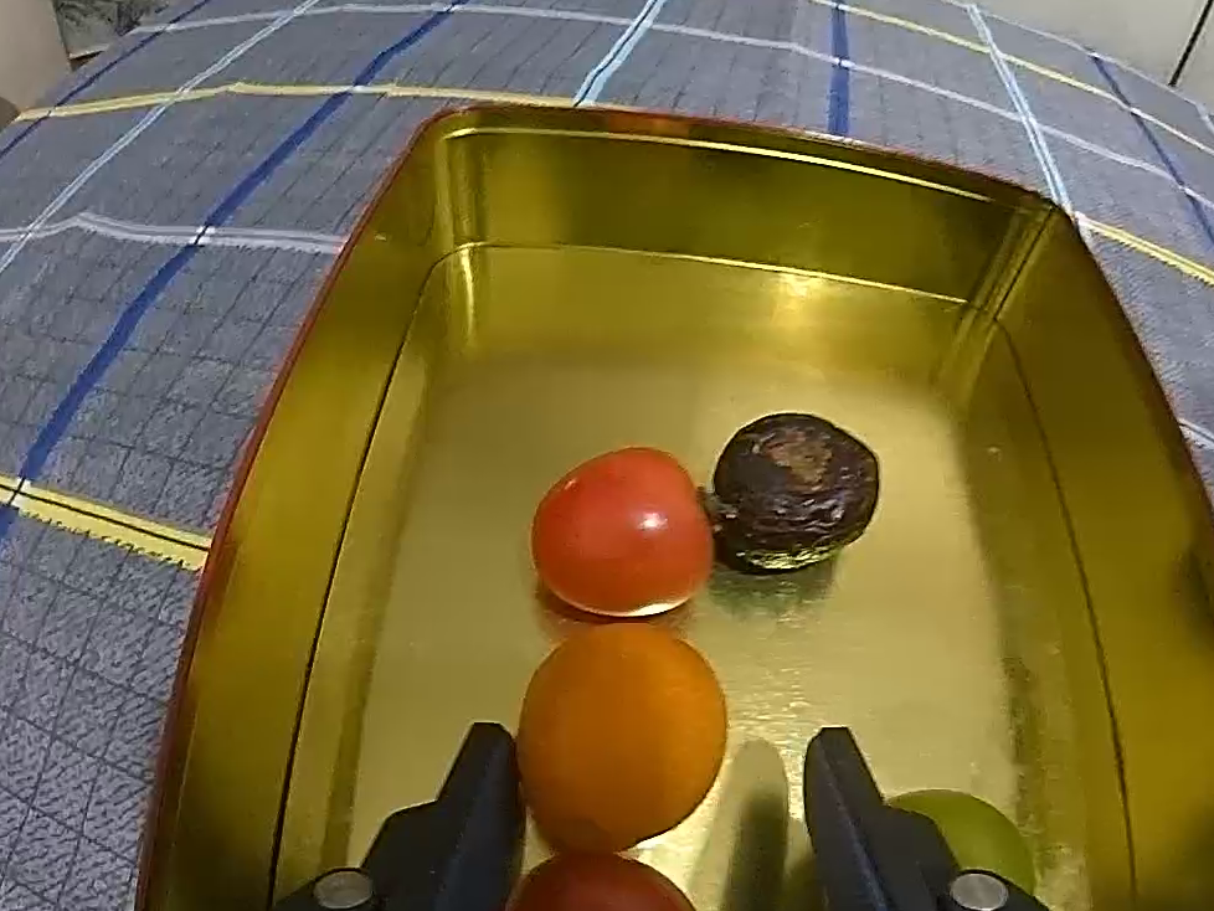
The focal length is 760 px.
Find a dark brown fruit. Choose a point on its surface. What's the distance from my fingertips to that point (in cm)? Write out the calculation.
Where the fingertips would meet: pixel (651, 741), depth ≈ 13.1 cm
Dark brown fruit: pixel (793, 492), depth ≈ 14.8 cm
Ahead = object depth − fingertip depth = 14.8 − 13.1 = 1.7 cm
Right of the fingertips ≈ 2.8 cm
Down from the fingertips ≈ -4.5 cm
Total distance = √(ahead² + right² + down²) = √(1.7² + 2.8² + (-4.5)²) = 5.6 cm
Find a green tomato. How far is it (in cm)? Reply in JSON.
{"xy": [973, 828], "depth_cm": 10.9}
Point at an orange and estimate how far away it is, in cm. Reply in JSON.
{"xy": [622, 732], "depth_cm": 9.5}
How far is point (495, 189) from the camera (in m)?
0.188
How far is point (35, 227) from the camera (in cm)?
21.4
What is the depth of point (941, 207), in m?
0.187
